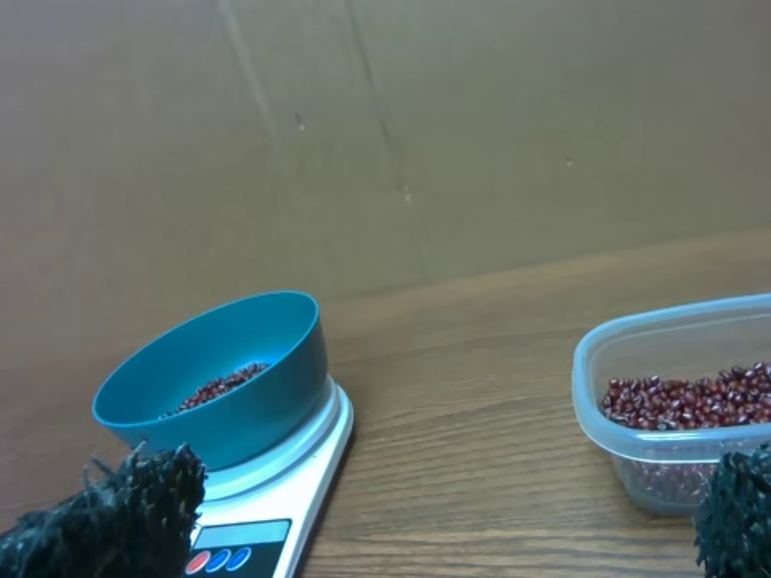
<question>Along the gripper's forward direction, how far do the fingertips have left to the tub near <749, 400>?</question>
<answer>191 millimetres</answer>
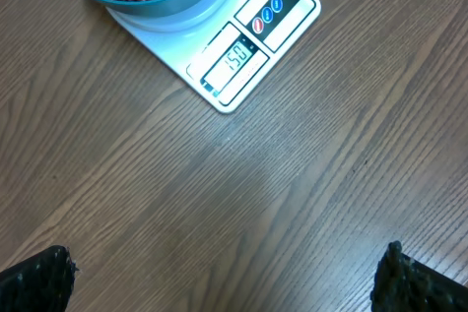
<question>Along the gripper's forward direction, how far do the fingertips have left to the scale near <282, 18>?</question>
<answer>278 millimetres</answer>
